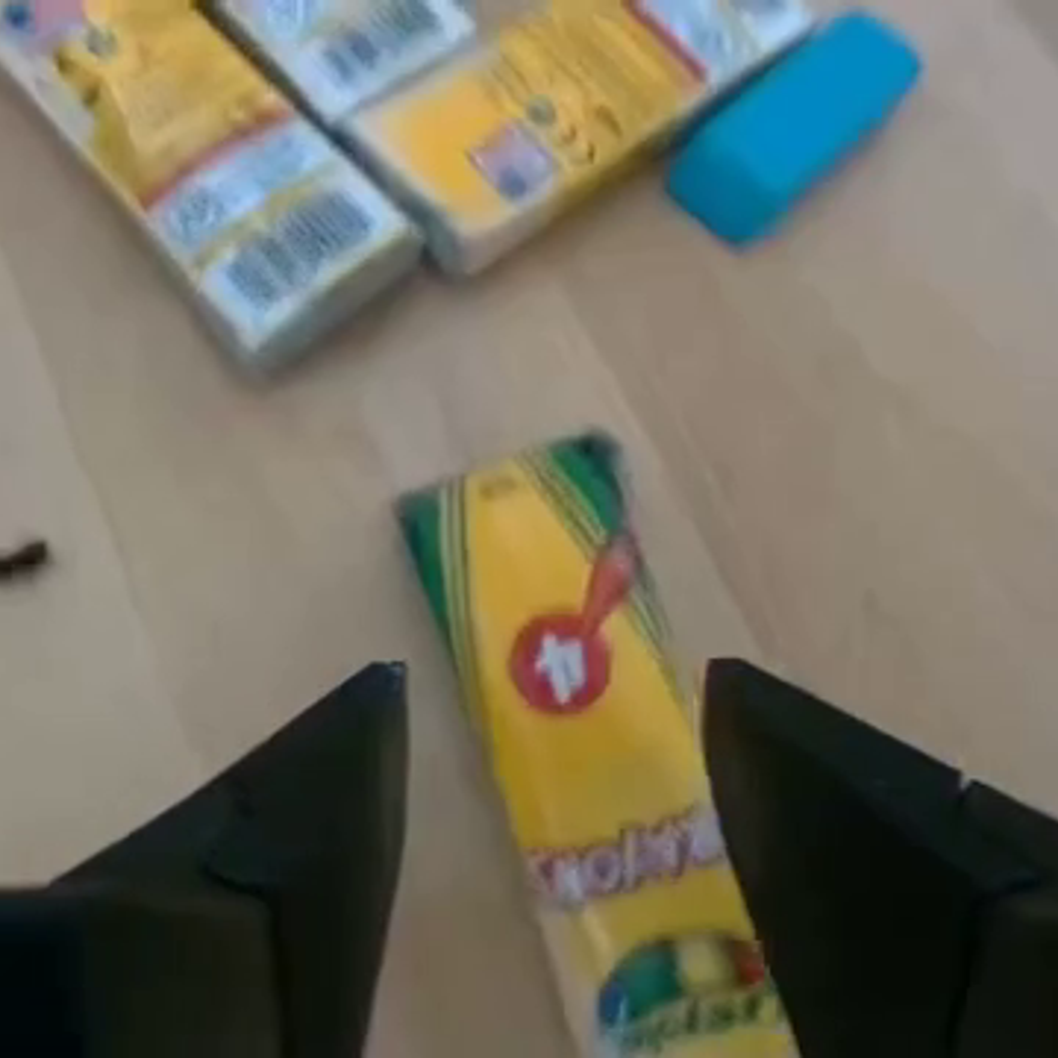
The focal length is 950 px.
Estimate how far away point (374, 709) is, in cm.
8.9
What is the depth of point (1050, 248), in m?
0.192
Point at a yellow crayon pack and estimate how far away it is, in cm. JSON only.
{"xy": [277, 233], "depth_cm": 16.3}
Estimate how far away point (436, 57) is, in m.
0.179
